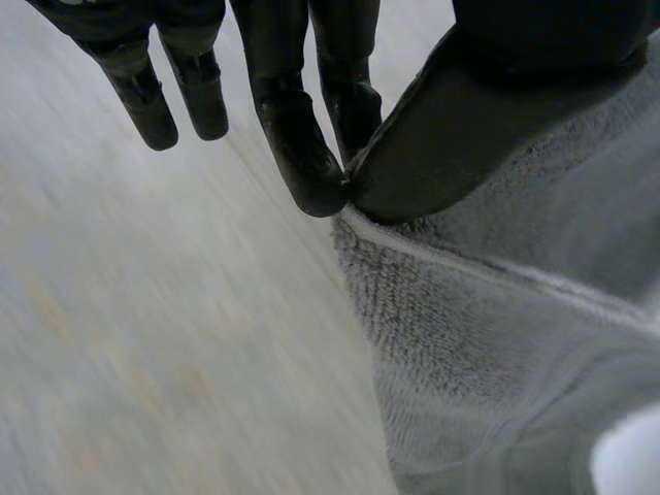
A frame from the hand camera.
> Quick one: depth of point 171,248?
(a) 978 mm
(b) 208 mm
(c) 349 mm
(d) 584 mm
d
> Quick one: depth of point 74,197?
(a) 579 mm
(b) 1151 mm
a
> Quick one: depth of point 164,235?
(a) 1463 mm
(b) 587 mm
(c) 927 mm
b
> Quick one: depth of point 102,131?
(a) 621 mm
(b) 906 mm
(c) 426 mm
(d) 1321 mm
a
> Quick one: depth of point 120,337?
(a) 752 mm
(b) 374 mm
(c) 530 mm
c
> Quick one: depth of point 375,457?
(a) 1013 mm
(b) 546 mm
b
